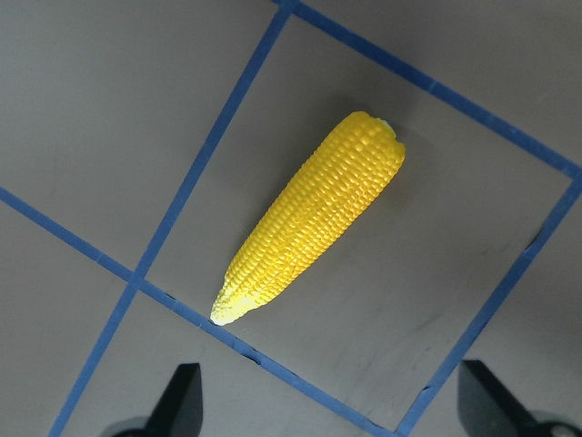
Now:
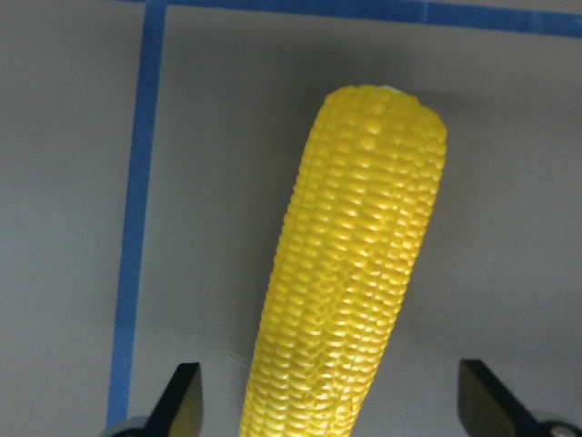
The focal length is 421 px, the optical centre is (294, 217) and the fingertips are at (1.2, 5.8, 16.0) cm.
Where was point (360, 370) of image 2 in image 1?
[306, 254]
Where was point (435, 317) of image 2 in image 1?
[359, 254]
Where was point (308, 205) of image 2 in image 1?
[317, 164]
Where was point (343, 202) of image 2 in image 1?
[333, 170]
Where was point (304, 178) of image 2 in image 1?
[321, 149]
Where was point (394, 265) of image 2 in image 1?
[345, 212]
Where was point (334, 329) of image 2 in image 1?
[302, 228]
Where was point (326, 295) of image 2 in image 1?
[305, 210]
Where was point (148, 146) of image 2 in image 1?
[245, 90]
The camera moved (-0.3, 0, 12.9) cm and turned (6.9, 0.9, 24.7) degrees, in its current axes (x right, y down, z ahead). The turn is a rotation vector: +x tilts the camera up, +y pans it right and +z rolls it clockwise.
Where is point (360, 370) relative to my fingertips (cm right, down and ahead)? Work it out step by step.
In image 1: (306, 254)
Lens distortion: small
Without the rotation = (306, 254) rotated by (-6.9, -0.9, -24.7) degrees = (325, 297)
Parallax in y = 297 - 370 = -73 px
Pixels from centre = 297 - 217 = 80 px
Depth = (focal length * move down - pixels from centre * move ahead) / parallax = (421 * 0 - 80 * 12.9) / (-73) = (0 - 1032) / (-73) = -1032 / (-73) = 14.1 cm
Right of the camera = (x - centre x) * depth / focal length = (360 - 294) * 14.1 / 421 = 2.2 cm
Down from the camera = (y - centre y) * depth / focal length = (370 - 217) * 14.1 / 421 = 5.1 cm
From the fingertips = (right, down, depth) - fingertips = (2.2, 5.1, 14.1) - (1.2, 5.8, 16.0) = (1.0, -0.7, -1.9) cm
Between the fingers? yes
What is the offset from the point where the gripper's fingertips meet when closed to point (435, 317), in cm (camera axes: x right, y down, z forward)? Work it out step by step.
In image 1: (359, 254)
Lens distortion: small
Without the rotation = (359, 254) rotated by (-6.9, -0.9, -24.7) degrees = (374, 274)
Parallax in x = 374 - 435 = -61 px
Pixels from centre = 374 - 294 = 80 px
Depth = (focal length * move right - pixels from centre * move ahead) / parallax = (421 * (-0.3) - 80 * 12.9) / (-61) = (-126.3 - 1032) / (-61) = -1158.3 / (-61) = 19.0 cm
Right of the camera = (x - centre x) * depth / focal length = (435 - 294) * 19.0 / 421 = 6.4 cm
Down from the camera = (y - centre y) * depth / focal length = (317 - 217) * 19.0 / 421 = 4.5 cm
From the fingertips = (right, down, depth) - fingertips = (6.4, 4.5, 19.0) - (1.2, 5.8, 16.0) = (5.2, -1.3, 3.0) cm
Between the fingers? no
